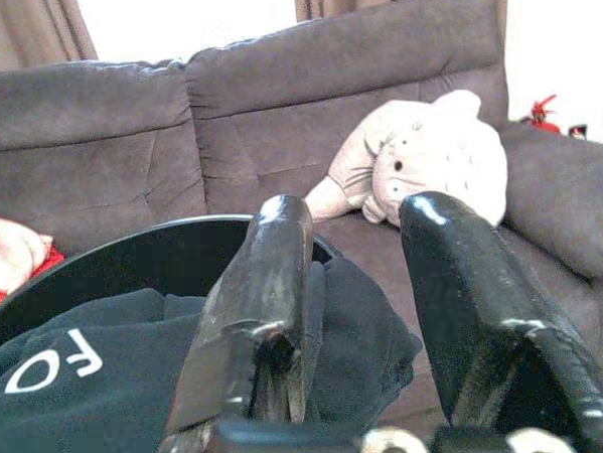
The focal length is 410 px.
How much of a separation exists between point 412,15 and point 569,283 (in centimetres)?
74.0

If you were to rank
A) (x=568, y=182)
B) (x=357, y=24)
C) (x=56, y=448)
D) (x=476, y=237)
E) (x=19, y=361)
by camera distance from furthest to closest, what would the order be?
(x=357, y=24), (x=568, y=182), (x=19, y=361), (x=56, y=448), (x=476, y=237)

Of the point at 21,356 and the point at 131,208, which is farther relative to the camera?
the point at 131,208

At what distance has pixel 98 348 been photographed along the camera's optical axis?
224mm

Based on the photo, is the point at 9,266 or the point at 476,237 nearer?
the point at 476,237

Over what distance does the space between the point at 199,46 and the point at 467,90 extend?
828mm

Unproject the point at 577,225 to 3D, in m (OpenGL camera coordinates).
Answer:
(0.492, 0.001, -0.725)

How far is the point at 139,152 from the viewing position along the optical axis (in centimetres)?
104.6

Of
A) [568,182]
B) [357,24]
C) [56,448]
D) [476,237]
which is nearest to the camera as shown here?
[476,237]

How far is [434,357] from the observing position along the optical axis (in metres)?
0.077

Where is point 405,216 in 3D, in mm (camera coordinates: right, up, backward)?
(24, 2, -94)

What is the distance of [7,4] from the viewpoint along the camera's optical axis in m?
1.160

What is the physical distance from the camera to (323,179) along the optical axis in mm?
1028

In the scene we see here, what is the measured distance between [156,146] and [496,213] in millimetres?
830

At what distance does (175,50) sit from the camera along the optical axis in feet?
4.244

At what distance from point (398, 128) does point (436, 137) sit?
10.0cm

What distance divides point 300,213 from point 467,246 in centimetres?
3.3

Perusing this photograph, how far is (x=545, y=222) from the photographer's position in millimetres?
784

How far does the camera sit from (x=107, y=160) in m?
1.033

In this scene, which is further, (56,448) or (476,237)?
(56,448)

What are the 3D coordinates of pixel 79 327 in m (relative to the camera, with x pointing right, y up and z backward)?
(-0.134, -0.061, -0.243)

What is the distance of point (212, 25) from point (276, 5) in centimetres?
20.9

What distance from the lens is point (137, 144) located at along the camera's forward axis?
104.9 cm
